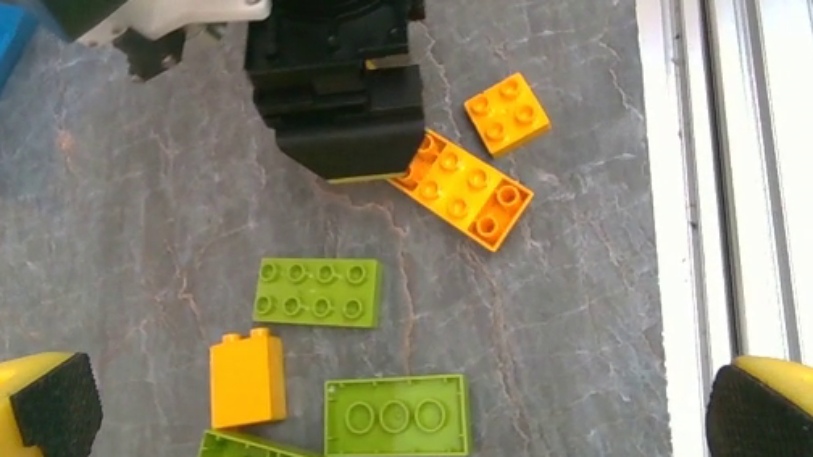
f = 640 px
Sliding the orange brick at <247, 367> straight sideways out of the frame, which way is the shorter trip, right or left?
left
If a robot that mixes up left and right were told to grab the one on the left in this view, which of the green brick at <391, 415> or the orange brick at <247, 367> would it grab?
the green brick
